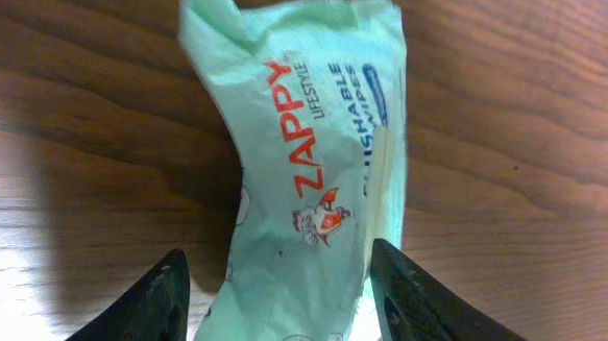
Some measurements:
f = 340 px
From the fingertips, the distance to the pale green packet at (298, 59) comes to 2.5in.
